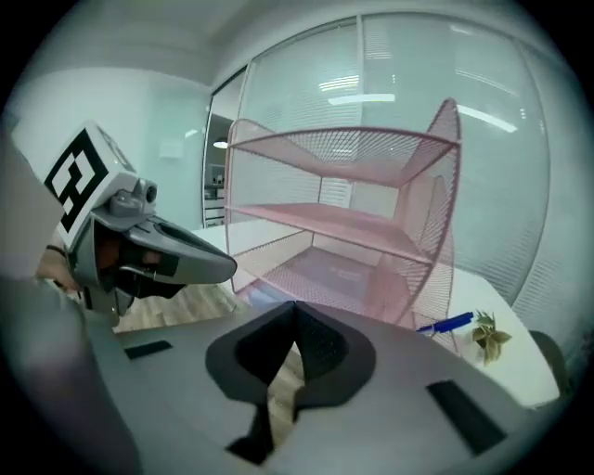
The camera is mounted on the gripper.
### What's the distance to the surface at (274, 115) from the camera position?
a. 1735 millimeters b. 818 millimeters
b

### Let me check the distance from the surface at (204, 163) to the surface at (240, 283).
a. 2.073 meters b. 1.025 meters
a

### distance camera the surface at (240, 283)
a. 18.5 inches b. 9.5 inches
b

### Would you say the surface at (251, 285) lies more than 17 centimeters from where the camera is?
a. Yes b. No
a

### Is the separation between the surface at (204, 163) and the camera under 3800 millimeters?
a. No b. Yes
b

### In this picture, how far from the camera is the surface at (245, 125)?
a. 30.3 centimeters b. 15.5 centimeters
b

